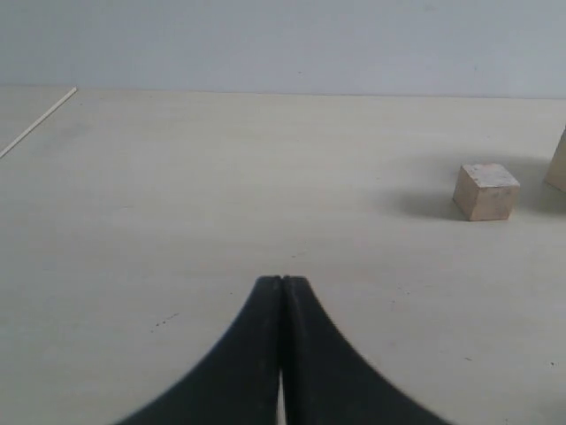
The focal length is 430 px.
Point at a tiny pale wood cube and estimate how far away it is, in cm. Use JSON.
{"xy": [486, 192], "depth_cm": 40.0}
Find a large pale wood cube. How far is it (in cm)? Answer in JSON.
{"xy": [554, 177], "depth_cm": 46.2}
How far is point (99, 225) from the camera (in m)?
0.417
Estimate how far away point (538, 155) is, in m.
0.516
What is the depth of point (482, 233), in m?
0.405
